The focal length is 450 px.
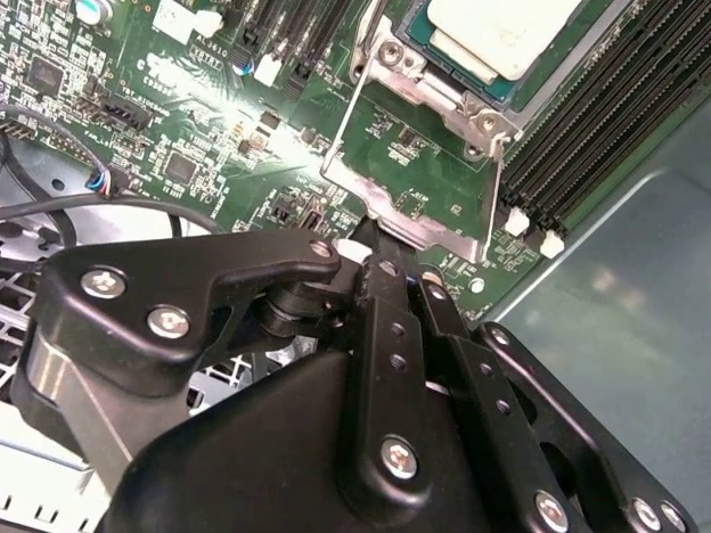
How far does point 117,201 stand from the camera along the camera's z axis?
7.53 inches

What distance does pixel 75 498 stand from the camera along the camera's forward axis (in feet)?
0.61

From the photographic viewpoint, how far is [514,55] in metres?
0.16

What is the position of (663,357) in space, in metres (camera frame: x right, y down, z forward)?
(0.101, 0.030, 0.147)

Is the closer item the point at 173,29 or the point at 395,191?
the point at 173,29

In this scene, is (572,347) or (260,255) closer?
(260,255)

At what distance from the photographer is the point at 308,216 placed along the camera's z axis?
19.2cm

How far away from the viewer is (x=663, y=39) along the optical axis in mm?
161

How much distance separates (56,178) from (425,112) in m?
0.17

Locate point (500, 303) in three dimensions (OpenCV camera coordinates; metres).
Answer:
(0.073, 0.019, 0.229)

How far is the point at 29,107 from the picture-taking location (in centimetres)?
17.8

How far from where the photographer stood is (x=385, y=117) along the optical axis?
0.591ft

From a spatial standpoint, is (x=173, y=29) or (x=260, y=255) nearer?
(x=260, y=255)

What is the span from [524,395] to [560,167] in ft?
0.40

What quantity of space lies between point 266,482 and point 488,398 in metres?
0.05

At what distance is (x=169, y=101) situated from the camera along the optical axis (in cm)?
17.7

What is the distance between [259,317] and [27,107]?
0.489 ft
